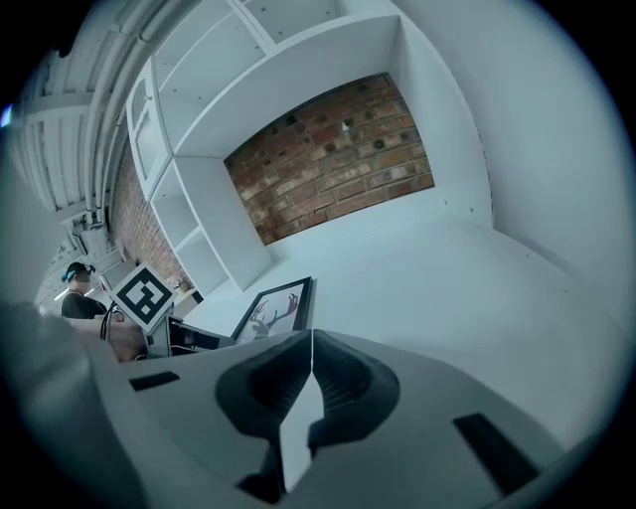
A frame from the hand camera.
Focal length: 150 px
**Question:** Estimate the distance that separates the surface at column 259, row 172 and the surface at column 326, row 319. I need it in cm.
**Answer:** 64 cm.

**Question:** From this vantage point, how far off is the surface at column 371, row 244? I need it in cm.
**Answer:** 40 cm.

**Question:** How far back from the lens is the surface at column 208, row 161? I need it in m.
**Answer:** 0.43 m.

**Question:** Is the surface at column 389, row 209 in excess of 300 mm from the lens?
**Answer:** Yes.

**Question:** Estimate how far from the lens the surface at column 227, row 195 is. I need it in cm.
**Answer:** 50 cm.

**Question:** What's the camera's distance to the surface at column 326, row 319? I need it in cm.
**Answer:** 22 cm.

